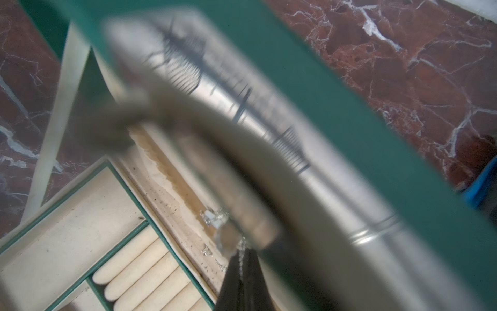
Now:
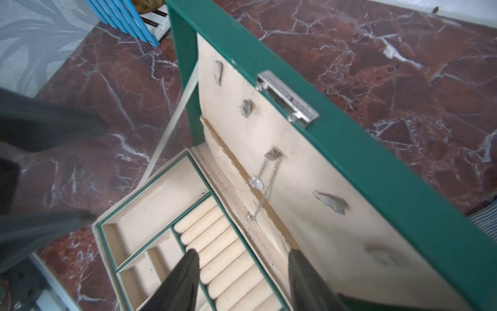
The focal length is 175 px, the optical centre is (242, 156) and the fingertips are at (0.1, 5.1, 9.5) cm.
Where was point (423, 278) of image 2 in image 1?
out of view
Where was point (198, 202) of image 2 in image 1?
[130, 235]
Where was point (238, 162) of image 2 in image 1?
[184, 184]
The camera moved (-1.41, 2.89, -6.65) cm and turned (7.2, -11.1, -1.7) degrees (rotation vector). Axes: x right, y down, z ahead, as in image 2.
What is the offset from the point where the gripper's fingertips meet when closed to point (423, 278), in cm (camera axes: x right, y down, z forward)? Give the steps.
Match in image 1: out of view, so can't triangulate
Estimated depth ≈ 8.2 cm
Right of the camera ≈ 8.5 cm
Down from the camera ≈ 5.3 cm
Offset = (right, down, depth) − fingertips = (8.5, 5.3, 8.2) − (0.1, 5.1, 9.5) = (8.4, 0.2, -1.3) cm
Between the fingers? no
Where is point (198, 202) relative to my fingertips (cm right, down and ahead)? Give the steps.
Match in image 1: (130, 235)
Lens distortion: small
With the camera's turn undone = (130, 235) rotated by (-7.2, 11.1, 1.7) degrees = (165, 251)
Shift in y = 251 − 202 = 49 px
Pixels from centre = 251 − 156 = 95 px
Depth = (focal length × move down − pixels from centre × move ahead) ÷ shift = (175 × 2.89 − 95 × (-6.65)) ÷ 49 = (505.75 − (-631.75)) ÷ 49 = 1137.5 ÷ 49 = 23.2 cm
Right of the camera ≈ -6.0 cm
Down from the camera ≈ 5.6 cm
Offset = (right, down, depth) − fingertips = (-6.0, 5.6, 23.2) − (0.1, 5.1, 9.5) = (-6.1, 0.5, 13.7) cm
Between the fingers? no
